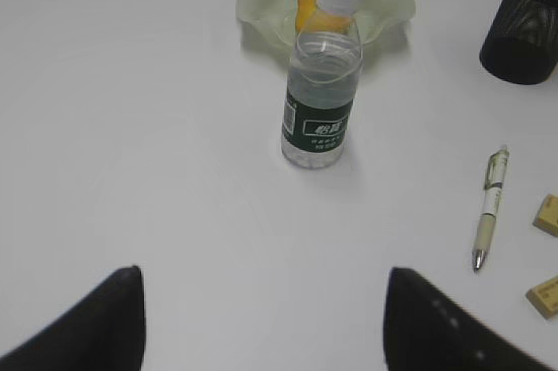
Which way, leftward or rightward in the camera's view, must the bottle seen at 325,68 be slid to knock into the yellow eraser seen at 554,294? rightward
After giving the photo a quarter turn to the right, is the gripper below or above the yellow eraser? above
